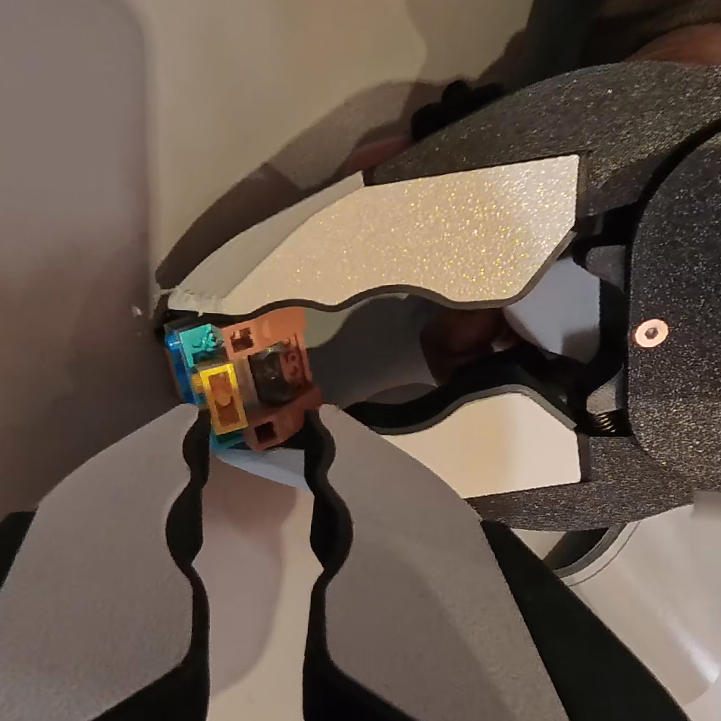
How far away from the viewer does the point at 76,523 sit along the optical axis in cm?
8.4

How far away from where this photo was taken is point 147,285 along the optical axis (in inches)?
6.92

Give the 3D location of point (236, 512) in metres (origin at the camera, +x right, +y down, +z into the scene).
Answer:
(-0.044, 0.053, 0.199)

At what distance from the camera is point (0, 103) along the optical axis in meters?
0.152

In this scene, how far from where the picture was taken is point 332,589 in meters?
0.079

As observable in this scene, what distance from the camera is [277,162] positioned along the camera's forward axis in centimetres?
19.4

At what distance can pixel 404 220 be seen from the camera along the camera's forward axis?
13.6 cm

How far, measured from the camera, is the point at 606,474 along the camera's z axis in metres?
0.153

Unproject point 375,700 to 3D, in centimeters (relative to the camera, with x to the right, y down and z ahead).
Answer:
(0.1, 3.8, 6.4)

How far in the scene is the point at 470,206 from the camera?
135 millimetres

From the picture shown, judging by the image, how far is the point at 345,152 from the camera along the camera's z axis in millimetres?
205
